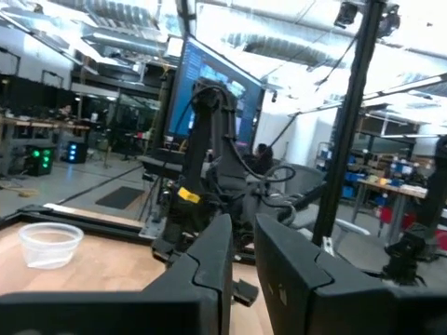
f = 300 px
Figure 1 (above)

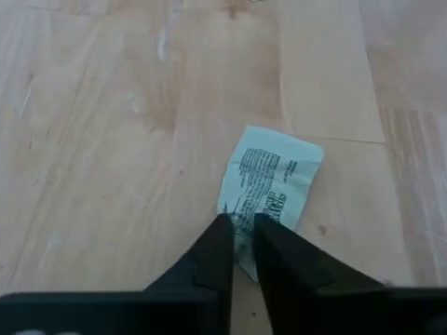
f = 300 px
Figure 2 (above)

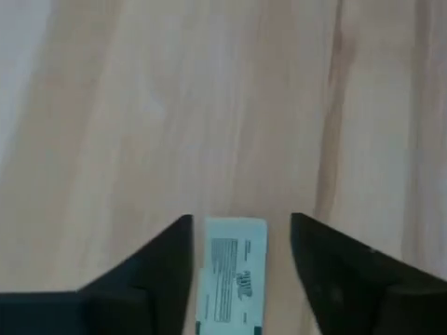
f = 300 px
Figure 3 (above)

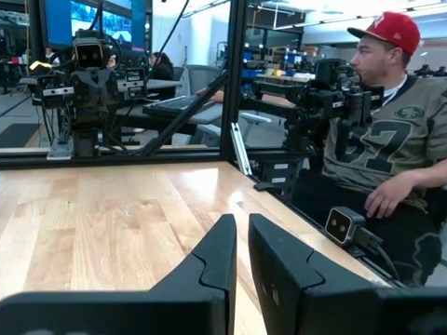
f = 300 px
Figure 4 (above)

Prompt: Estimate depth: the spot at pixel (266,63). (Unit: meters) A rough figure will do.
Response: Depth: 4.9 m.

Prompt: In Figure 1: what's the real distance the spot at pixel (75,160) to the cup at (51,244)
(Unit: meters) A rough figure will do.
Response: Straight line: 5.8 m.

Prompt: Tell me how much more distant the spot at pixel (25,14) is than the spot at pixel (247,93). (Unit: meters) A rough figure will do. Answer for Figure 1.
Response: Just about 2.8 m.

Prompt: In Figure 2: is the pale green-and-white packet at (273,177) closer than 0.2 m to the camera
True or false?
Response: true

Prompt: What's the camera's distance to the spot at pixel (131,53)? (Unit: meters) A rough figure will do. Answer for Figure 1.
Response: About 5.5 m.

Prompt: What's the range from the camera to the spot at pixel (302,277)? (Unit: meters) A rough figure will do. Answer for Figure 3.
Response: Maybe 0.1 m.

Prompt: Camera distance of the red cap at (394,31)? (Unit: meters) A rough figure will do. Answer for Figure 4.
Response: It's about 0.9 m away.

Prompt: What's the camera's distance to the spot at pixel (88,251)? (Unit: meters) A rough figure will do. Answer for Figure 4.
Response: 0.4 m.

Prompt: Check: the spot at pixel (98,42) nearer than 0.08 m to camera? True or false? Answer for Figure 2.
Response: false

